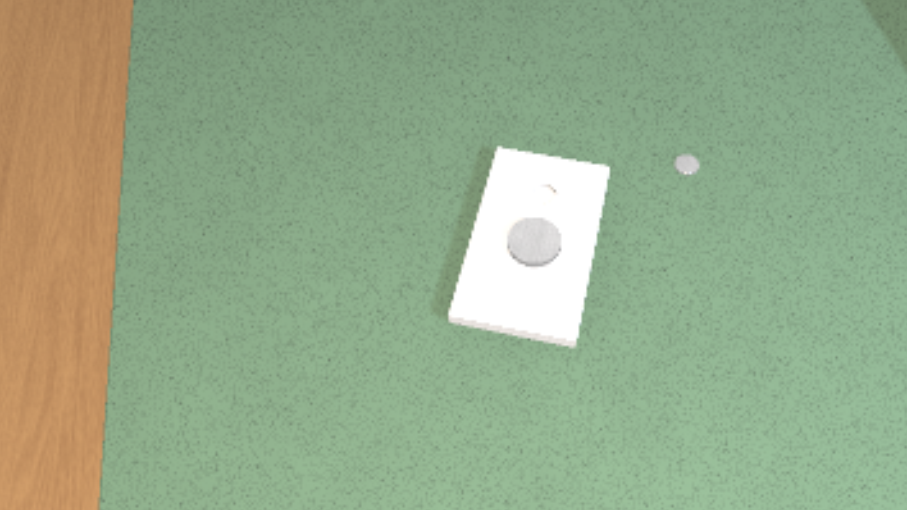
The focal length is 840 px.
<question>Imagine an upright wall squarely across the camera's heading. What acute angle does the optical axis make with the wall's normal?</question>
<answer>Approx. 59 deg</answer>
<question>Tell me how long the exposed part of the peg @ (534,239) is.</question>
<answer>Approx. 0.3 in</answer>
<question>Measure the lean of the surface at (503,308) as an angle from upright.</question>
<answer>Approx. 90 deg</answer>
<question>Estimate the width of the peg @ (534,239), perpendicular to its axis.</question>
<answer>Approx. 1.9 in</answer>
